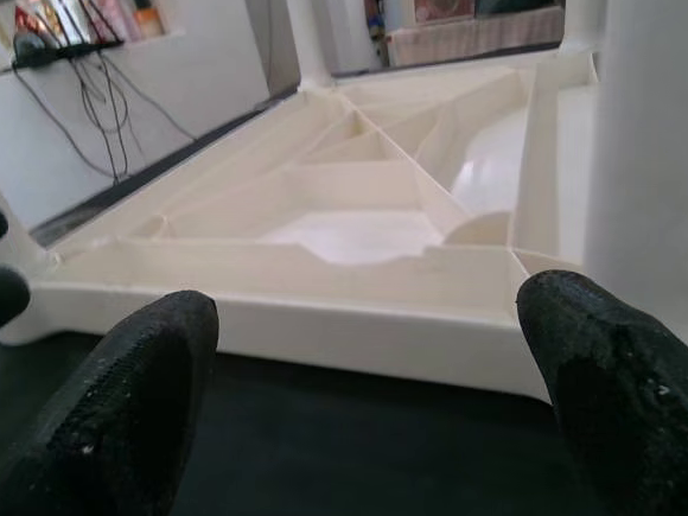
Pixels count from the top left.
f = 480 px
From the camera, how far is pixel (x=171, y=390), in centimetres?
That's 7.5 cm.
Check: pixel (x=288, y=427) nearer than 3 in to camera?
nope
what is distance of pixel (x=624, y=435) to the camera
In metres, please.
About 0.066 m.
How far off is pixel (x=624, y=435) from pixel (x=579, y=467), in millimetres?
Just about 16 mm.
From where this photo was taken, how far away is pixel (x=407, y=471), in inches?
6.4 in.
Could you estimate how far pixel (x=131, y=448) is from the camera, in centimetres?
6.4 cm or so.
